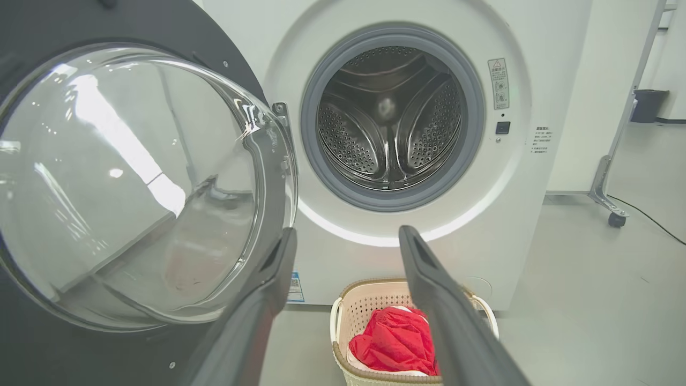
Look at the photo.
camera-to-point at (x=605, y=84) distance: 33.8 inches.
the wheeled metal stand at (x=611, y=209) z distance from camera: 37.5 inches.
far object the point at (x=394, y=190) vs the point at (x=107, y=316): The point at (x=394, y=190).
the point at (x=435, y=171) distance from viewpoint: 19.0 inches.
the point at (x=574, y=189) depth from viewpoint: 41.9 inches.
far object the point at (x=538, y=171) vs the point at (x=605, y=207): The point at (x=605, y=207).
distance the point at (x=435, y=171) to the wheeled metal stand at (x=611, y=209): 38.6 inches.
